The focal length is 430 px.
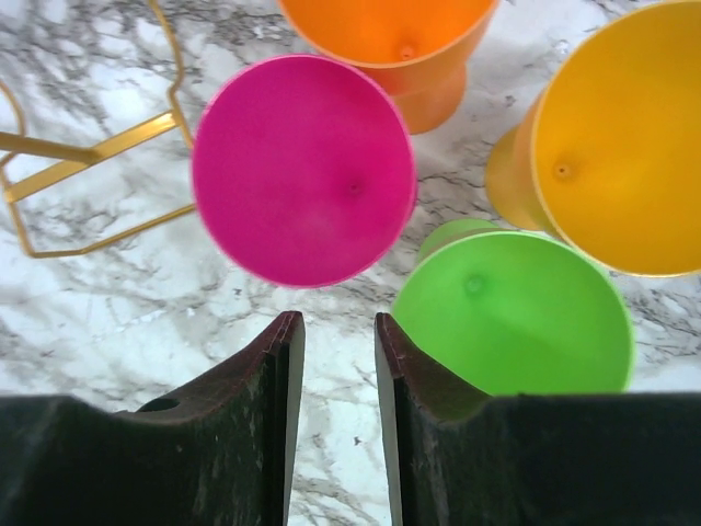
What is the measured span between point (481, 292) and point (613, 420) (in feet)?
0.746

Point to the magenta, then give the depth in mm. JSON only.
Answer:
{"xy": [301, 169], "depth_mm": 231}

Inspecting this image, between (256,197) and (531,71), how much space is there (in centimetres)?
20.8

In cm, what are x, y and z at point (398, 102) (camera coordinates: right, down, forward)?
(3.1, -11.4, 29.9)

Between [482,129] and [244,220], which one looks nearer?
[244,220]

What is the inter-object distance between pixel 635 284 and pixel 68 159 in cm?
38.9

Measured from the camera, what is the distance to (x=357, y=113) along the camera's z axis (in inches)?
7.50

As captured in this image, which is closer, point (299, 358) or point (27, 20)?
point (299, 358)

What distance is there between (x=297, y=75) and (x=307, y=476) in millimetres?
318

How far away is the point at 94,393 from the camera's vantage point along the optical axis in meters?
0.385

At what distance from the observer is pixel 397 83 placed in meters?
0.159

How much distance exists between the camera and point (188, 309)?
1.165 ft

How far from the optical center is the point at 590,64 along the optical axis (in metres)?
0.158

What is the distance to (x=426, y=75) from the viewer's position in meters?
0.156

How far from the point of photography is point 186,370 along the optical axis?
14.34 inches

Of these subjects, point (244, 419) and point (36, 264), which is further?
point (36, 264)

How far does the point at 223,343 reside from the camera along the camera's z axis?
1.160 ft

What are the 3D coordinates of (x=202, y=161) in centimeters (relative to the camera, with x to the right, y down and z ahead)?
(-5.8, -4.0, 16.2)
